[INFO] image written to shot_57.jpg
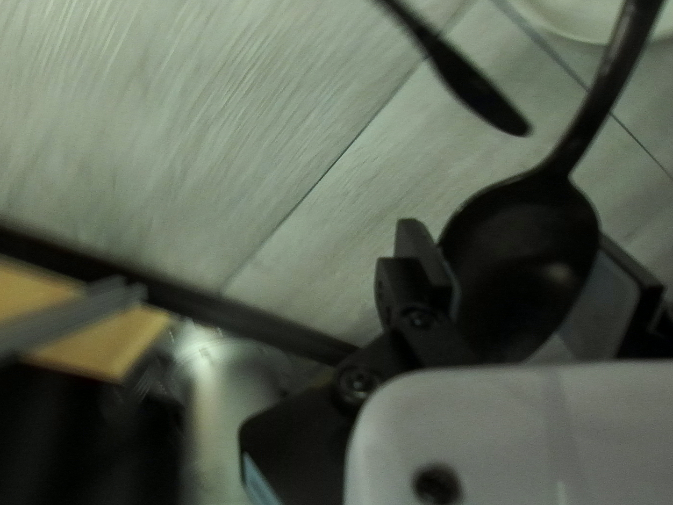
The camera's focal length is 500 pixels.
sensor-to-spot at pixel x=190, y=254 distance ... 0.396 meters
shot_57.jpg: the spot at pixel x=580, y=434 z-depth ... 0.075 meters
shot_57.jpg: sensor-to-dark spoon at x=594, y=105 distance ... 0.141 meters
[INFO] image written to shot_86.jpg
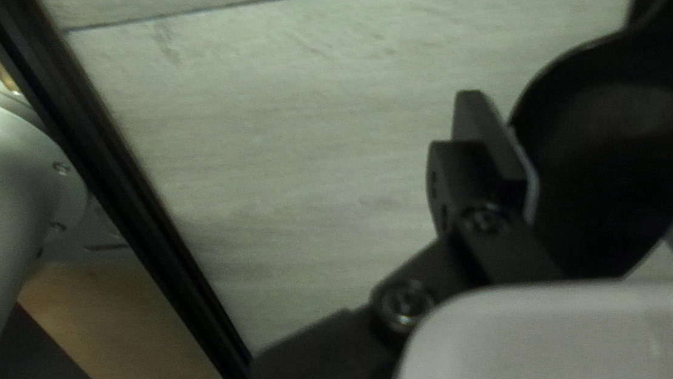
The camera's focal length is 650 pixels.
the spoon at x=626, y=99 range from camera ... 0.132 meters
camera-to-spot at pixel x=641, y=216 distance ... 0.145 meters
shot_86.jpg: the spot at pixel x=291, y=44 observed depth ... 0.295 meters
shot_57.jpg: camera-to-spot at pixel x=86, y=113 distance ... 0.297 meters
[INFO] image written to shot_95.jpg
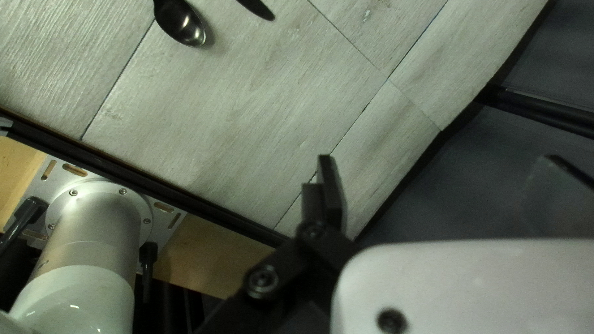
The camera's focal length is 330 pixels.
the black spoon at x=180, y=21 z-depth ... 0.378 meters
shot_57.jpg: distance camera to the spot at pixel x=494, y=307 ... 0.143 meters
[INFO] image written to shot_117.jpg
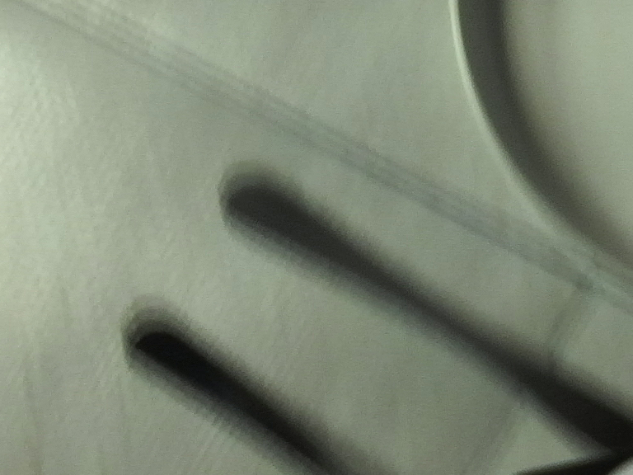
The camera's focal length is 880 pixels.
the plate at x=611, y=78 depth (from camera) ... 0.295 meters
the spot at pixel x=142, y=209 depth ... 0.328 meters
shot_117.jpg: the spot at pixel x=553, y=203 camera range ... 0.286 meters
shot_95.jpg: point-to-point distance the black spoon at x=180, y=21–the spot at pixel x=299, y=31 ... 0.150 meters
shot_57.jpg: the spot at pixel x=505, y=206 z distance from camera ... 0.134 meters
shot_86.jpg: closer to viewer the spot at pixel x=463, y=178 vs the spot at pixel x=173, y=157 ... the spot at pixel x=463, y=178
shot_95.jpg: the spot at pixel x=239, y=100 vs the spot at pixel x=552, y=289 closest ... the spot at pixel x=552, y=289
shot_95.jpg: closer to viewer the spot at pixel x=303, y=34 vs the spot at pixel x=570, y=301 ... the spot at pixel x=570, y=301
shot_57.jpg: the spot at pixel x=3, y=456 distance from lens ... 0.376 meters
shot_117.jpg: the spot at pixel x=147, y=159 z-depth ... 0.327 meters
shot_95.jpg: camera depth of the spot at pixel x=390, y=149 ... 0.571 meters
